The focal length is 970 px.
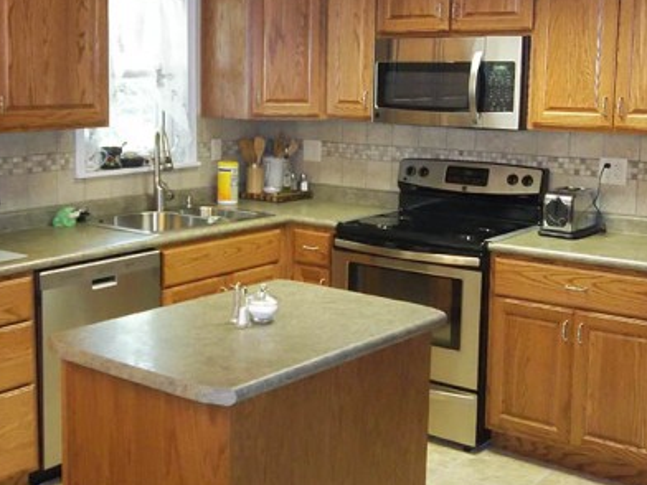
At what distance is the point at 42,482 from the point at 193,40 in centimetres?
229

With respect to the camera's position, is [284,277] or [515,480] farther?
[284,277]

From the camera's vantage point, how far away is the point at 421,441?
2896 mm

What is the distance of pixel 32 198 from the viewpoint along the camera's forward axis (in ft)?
13.5

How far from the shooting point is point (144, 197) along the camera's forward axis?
182 inches

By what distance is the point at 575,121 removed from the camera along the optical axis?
404 centimetres

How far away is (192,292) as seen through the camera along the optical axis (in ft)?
13.5

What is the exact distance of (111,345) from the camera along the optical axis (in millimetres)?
2407

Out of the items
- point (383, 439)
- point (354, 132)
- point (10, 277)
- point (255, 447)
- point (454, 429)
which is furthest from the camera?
point (354, 132)

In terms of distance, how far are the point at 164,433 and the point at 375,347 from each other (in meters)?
0.59

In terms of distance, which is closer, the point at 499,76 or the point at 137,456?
the point at 137,456

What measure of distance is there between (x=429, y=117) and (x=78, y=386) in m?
2.40

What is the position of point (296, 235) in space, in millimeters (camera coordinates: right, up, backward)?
(-131, 36, -4594)

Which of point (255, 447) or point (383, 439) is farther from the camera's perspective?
point (383, 439)

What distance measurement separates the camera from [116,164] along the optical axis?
4.50 m

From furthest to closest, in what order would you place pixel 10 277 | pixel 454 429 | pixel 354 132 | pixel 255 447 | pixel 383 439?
pixel 354 132 > pixel 454 429 > pixel 10 277 > pixel 383 439 > pixel 255 447

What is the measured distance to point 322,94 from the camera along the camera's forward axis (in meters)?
4.68

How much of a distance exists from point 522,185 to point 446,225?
401 mm

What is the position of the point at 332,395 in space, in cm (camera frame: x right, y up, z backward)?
(2, -39, -251)

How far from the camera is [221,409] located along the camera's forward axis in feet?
7.23

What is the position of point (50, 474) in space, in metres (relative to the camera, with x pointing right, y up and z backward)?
(-1.05, -0.89, -3.71)

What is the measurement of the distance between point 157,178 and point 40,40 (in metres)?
1.05

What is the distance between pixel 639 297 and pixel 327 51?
188 centimetres
